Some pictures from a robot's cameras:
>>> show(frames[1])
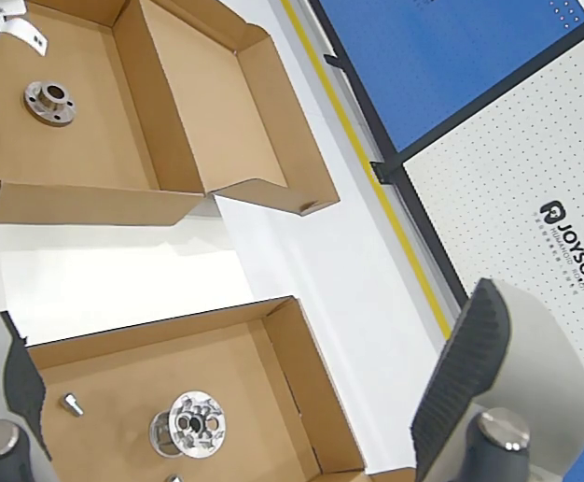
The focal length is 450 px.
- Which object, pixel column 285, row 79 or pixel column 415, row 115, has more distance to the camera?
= pixel column 415, row 115
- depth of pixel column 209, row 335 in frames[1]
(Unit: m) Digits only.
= 0.482
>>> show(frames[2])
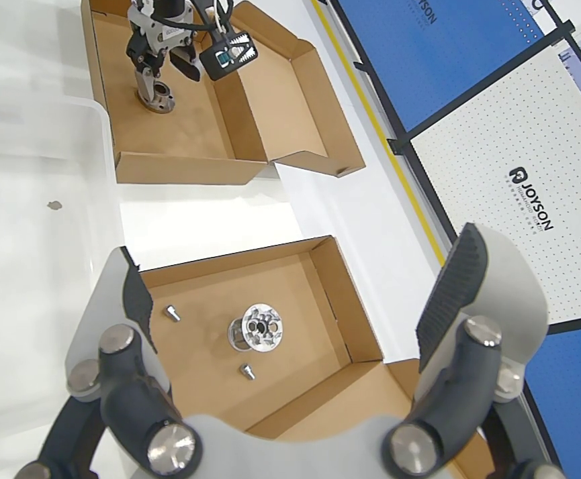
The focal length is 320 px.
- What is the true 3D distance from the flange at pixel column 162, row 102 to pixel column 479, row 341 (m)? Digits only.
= 0.512
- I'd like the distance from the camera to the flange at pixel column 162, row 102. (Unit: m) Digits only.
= 0.470
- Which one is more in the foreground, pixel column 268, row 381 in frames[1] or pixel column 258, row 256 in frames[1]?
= pixel column 268, row 381 in frames[1]
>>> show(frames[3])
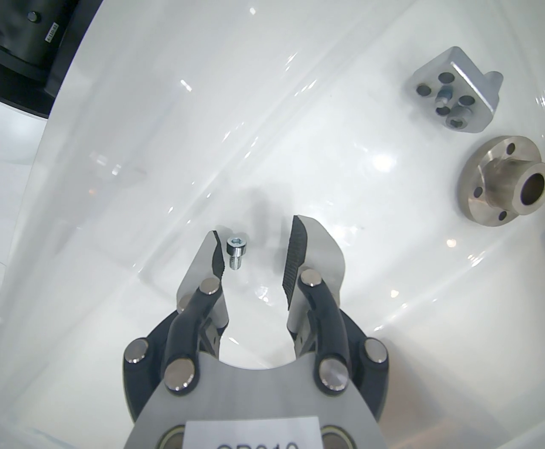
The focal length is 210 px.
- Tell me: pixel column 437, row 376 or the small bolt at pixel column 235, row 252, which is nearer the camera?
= small bolt at pixel column 235, row 252
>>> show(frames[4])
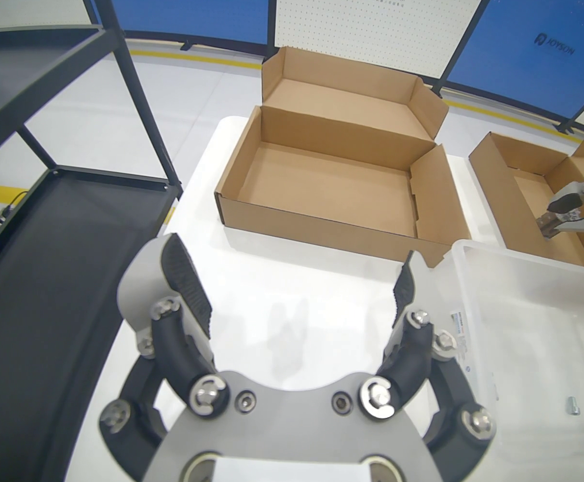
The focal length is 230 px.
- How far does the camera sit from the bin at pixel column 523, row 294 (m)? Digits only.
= 0.312
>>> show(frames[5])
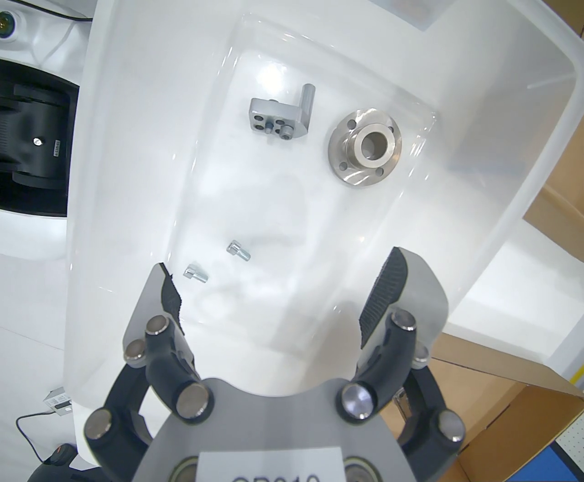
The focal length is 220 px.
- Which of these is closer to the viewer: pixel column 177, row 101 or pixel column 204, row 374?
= pixel column 177, row 101
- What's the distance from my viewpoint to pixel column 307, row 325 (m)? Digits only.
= 0.235
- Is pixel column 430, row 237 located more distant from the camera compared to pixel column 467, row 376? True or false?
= false
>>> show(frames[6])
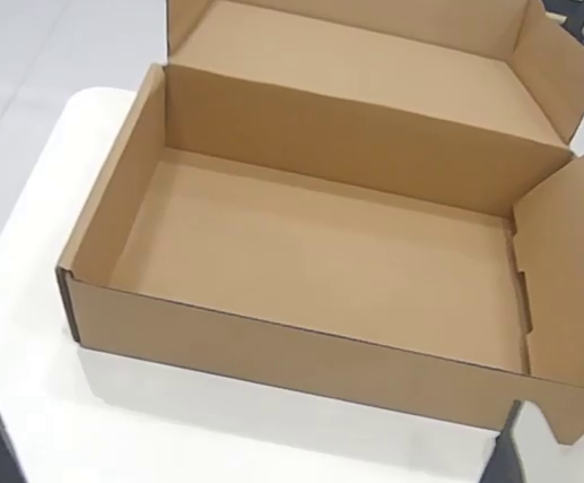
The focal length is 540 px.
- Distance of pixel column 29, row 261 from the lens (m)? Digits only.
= 0.348
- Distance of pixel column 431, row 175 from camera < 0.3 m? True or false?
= false
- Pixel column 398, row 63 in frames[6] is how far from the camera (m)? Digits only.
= 0.537
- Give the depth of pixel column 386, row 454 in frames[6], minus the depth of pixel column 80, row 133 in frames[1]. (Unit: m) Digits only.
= -0.186
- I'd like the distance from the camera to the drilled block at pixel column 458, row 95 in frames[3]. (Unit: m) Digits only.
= 0.087
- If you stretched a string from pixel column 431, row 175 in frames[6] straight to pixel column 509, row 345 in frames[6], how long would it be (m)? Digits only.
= 0.146
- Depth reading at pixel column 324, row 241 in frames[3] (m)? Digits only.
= 0.097
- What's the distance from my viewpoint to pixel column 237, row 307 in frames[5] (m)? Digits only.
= 0.227
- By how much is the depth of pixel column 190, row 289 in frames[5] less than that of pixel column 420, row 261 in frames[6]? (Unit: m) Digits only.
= 0.208
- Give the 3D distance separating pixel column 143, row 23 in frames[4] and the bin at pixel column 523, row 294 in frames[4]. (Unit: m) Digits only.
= 2.547
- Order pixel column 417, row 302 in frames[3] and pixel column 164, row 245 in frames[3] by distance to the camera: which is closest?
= pixel column 164, row 245 in frames[3]
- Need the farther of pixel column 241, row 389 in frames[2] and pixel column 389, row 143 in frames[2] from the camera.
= pixel column 389, row 143 in frames[2]
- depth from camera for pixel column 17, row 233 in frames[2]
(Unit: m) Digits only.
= 0.334
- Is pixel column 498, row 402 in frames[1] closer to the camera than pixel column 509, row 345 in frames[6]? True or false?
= true
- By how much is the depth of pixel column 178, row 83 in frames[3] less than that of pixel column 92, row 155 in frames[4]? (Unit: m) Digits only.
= 1.021
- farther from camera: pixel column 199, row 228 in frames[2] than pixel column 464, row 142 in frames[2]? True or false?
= false
